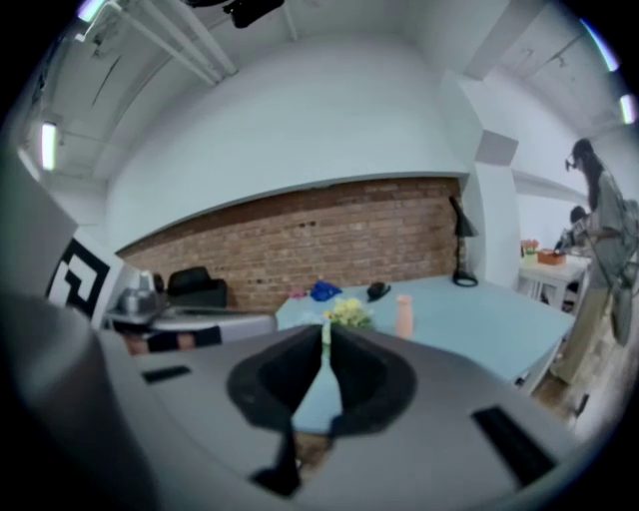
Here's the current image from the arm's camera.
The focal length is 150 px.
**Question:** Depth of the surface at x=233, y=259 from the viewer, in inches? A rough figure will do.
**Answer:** 42 inches

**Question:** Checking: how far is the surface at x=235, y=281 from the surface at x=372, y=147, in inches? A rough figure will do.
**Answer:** 53 inches

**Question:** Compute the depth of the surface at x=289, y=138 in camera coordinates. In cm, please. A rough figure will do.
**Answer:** 79 centimetres

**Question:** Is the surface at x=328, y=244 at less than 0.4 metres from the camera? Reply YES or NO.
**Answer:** NO

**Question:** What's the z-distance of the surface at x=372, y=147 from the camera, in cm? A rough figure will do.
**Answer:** 74 centimetres

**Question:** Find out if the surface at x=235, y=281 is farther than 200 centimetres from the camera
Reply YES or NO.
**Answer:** NO

